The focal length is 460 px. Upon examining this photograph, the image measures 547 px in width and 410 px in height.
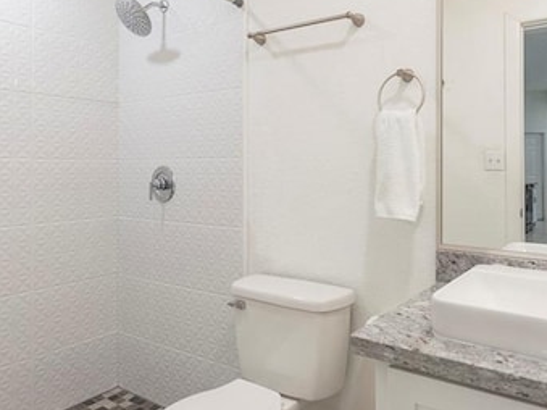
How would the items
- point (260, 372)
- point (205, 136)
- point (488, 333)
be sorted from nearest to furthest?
1. point (488, 333)
2. point (260, 372)
3. point (205, 136)

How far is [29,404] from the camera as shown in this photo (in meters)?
2.18

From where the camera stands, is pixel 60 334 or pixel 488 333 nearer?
pixel 488 333

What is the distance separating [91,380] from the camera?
2.41 metres

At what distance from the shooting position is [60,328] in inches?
89.4

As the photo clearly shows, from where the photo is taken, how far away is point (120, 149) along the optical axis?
2433mm

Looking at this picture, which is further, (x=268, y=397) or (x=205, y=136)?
(x=205, y=136)

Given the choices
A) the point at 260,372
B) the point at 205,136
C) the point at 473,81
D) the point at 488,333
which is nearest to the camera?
the point at 488,333

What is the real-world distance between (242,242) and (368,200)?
2.01 feet

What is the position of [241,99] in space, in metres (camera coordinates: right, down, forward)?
(-0.13, -0.44, 1.91)

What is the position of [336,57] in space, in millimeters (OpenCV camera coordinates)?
(229, -532, 1610)

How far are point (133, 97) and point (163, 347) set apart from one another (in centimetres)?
123

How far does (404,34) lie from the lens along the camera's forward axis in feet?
4.74

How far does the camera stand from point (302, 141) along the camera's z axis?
5.69 ft

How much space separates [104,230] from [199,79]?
3.02 feet

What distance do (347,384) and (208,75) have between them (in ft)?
4.47

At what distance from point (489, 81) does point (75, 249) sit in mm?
1943

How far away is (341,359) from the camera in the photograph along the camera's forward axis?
161cm

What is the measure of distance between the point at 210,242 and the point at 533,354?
4.67 feet

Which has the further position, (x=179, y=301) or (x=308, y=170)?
(x=179, y=301)

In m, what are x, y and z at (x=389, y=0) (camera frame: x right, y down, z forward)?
(0.39, -0.68, 1.46)

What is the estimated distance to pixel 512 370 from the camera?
84 centimetres

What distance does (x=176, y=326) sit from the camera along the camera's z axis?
224 cm
